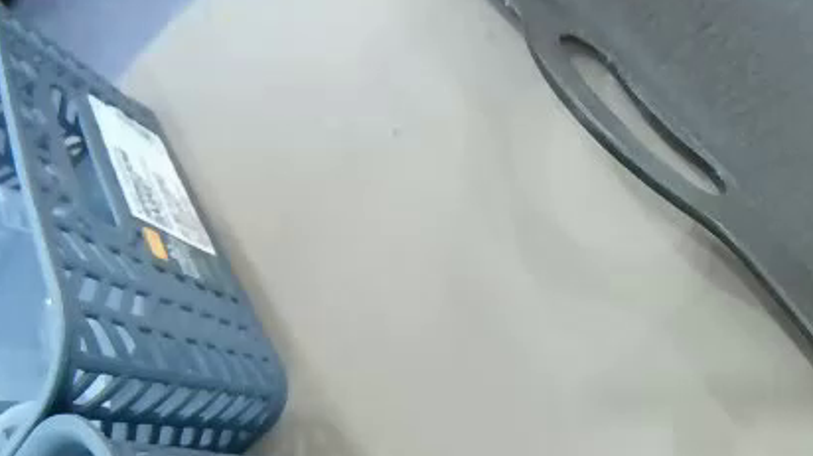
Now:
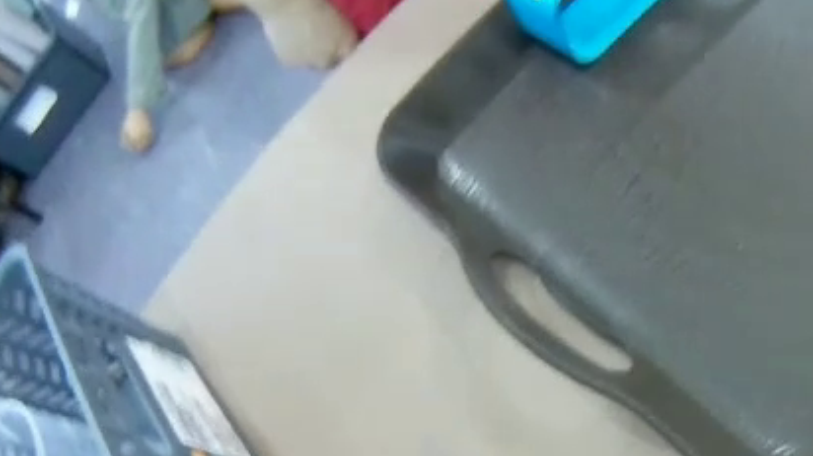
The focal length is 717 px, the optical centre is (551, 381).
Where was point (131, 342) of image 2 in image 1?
[93, 102]
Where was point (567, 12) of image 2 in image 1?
out of view
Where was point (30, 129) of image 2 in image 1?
out of view
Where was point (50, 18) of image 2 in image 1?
out of view
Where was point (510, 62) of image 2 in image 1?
out of view
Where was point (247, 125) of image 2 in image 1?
out of view
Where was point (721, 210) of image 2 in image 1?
out of view
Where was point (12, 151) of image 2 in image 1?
out of view
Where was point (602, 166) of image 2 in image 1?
out of view
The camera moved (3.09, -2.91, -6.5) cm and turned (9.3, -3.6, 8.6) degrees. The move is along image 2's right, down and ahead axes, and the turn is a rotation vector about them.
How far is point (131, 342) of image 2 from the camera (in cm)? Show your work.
Match in image 1: (93, 102)
Lens distortion: too large to triangulate
Estimated depth ≈ 34.0 cm
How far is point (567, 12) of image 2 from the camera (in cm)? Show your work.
Match in image 1: out of view, so can't triangulate
Estimated depth ≈ 31.2 cm
